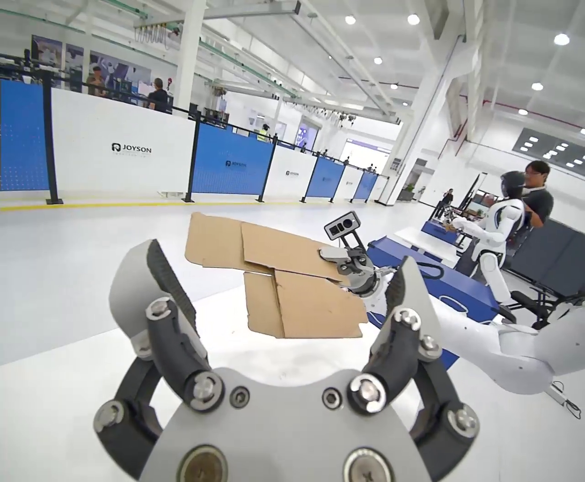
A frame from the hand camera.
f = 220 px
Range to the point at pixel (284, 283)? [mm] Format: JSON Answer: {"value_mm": 255}
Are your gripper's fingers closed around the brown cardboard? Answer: No, the fingers are open and not holding the cardboard.
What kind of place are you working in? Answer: A large, bright industrial hall
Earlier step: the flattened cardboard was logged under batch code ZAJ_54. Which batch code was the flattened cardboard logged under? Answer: It was logged under batch code ZAJ_54.
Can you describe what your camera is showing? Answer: My gripper's two fingers frame flattened brown cardboard over a white surface, with another robot arm reaching toward it and a humanoid robot and people in the large hall beyond.
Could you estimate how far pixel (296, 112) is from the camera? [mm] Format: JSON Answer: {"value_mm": 6088}
